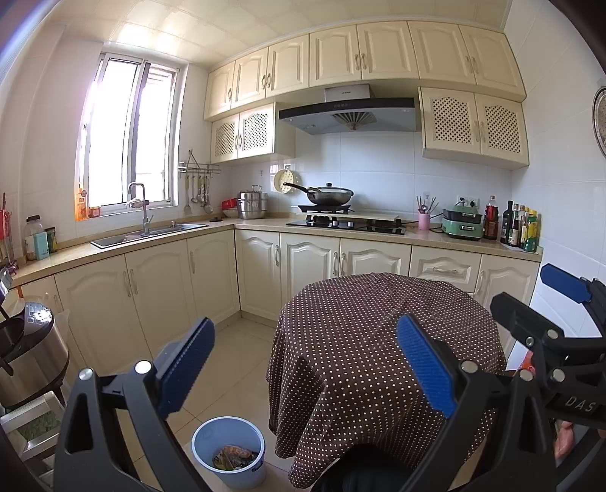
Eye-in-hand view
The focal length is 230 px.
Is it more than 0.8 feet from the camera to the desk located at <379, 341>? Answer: yes
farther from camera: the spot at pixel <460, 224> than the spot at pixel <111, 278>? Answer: yes
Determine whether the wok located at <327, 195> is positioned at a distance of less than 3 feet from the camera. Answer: no
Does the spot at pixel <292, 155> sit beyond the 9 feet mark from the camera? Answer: no
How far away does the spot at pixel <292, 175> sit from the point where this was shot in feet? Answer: roughly 6.3 feet
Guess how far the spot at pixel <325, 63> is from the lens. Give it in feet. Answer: roughly 3.9 feet
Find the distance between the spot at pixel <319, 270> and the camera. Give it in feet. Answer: roughly 4.6 feet
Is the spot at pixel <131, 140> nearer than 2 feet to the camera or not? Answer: no
